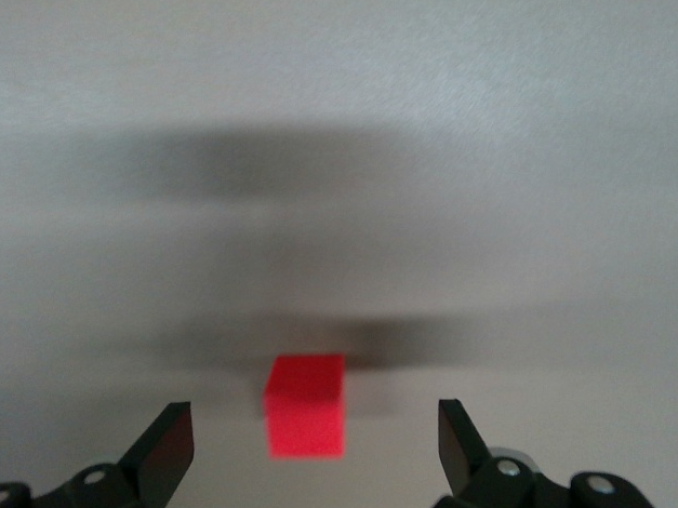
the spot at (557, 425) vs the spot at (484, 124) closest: spot at (484, 124)
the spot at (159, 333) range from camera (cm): 21
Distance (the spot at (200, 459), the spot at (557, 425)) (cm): 20
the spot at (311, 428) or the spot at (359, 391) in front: spot at (311, 428)
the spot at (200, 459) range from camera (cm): 24
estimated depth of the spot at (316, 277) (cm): 20
